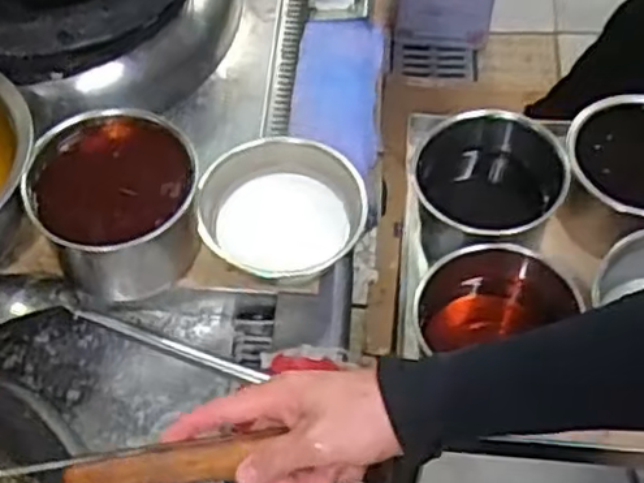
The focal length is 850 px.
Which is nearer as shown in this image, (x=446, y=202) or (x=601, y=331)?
(x=601, y=331)

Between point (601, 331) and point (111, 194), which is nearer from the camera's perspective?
point (601, 331)

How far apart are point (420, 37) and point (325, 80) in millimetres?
1080

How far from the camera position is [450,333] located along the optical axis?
0.873 meters

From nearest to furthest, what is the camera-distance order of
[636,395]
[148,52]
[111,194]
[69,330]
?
[636,395] < [111,194] < [69,330] < [148,52]

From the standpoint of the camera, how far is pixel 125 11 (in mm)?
1022

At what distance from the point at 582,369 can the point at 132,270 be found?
474mm

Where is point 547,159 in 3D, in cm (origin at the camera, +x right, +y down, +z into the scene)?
(24.1, -8.7, 93.5)

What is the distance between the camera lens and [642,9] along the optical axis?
147.9 centimetres

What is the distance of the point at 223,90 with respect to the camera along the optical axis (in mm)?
1129

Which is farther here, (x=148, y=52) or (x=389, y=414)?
(x=148, y=52)

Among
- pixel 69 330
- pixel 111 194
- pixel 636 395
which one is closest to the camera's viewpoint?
pixel 636 395

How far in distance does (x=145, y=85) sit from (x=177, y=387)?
399 mm

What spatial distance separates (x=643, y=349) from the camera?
20.34 inches

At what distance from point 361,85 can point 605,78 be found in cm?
76.1

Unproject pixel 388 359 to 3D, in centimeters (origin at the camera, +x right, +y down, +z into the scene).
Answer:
(4.4, 7.9, 56.6)

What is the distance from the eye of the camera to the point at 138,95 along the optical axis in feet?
3.521

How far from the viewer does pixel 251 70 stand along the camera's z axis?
1125 mm

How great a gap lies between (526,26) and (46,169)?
163.2 centimetres

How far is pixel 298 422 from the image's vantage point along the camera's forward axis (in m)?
0.549

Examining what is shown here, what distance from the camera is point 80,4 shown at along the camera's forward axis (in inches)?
39.03

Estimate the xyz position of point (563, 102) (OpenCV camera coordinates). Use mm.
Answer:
(461, -265, 1670)

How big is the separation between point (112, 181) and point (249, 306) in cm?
20.2
